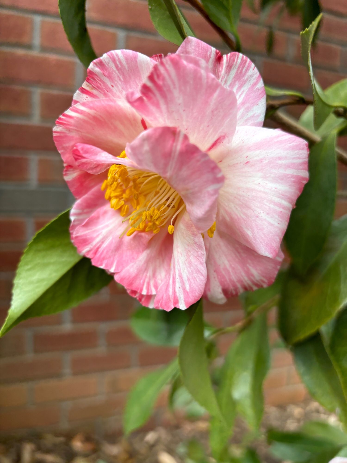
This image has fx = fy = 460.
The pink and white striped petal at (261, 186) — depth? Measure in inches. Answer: 6.2 inches
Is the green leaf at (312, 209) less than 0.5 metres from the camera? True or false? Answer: true
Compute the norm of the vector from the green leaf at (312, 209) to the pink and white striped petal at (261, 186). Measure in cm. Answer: 6.5 centimetres
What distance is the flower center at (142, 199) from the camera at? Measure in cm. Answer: 18.8 centimetres
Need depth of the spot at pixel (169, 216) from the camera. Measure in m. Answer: 0.183 metres
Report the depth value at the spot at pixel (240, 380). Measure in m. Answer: 0.268 metres
